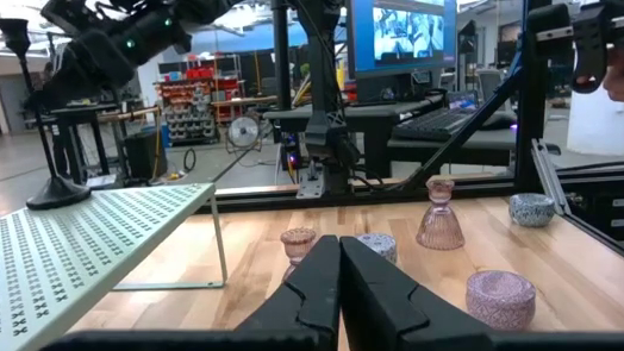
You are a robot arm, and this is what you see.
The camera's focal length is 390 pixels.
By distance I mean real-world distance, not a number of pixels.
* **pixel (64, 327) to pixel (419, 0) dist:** 1268 mm
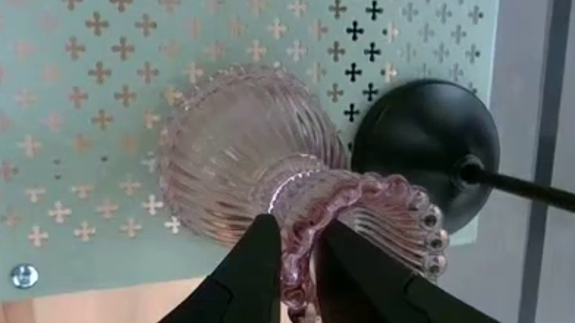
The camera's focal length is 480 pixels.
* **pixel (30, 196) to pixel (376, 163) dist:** 132 mm
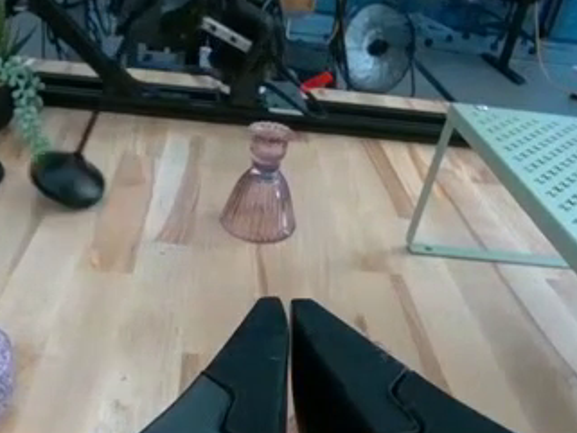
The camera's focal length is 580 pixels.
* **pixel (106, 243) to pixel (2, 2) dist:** 329 mm
